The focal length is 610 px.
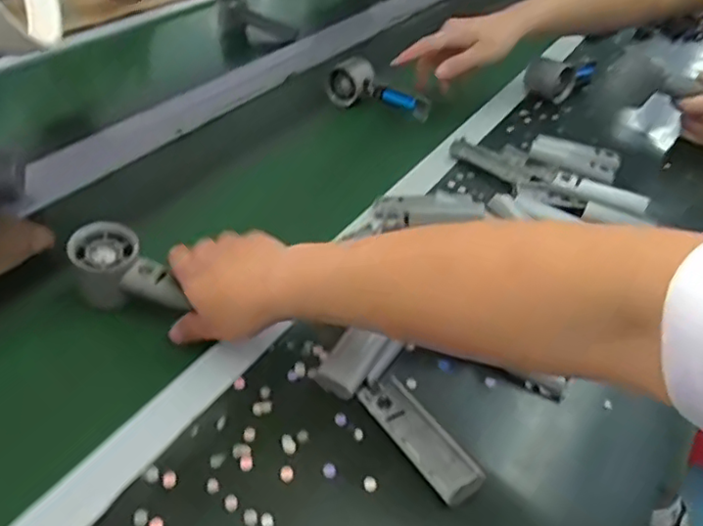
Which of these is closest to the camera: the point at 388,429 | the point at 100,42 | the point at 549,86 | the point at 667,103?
the point at 388,429

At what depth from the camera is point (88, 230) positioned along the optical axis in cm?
54.5

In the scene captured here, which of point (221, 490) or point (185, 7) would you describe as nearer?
point (221, 490)

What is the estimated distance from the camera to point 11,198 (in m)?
0.670

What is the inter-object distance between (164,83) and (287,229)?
0.476 m

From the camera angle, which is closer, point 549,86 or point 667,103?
point 667,103

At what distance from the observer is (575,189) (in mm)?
699

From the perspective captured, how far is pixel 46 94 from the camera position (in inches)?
58.50

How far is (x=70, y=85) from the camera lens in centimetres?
147.4

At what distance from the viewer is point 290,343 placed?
51.8 cm

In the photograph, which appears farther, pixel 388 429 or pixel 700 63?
pixel 700 63

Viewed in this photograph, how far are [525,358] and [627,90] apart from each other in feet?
2.800

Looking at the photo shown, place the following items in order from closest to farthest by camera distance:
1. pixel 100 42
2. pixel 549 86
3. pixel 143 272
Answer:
1. pixel 143 272
2. pixel 549 86
3. pixel 100 42

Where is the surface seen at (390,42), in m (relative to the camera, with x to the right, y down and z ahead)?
(0.080, -0.454, 1.263)

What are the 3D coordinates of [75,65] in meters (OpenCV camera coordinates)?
(-0.638, -0.457, 1.422)

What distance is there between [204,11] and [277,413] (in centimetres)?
101.2

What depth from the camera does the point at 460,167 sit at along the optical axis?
77.4 cm

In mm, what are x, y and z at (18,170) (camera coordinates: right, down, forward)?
(-362, -100, 667)

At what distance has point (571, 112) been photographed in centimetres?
92.3

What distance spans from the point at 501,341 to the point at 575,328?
4.4cm

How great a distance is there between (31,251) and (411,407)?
39.6 centimetres

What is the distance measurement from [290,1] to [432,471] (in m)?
1.670

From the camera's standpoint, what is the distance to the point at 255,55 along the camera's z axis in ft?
4.164
